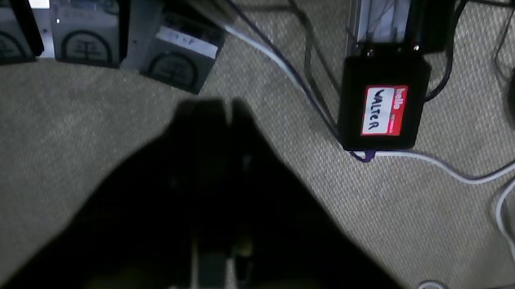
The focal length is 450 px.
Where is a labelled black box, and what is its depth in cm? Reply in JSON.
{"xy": [383, 107], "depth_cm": 58.7}
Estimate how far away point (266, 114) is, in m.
0.71
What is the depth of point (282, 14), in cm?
60.0
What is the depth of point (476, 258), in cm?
82.5
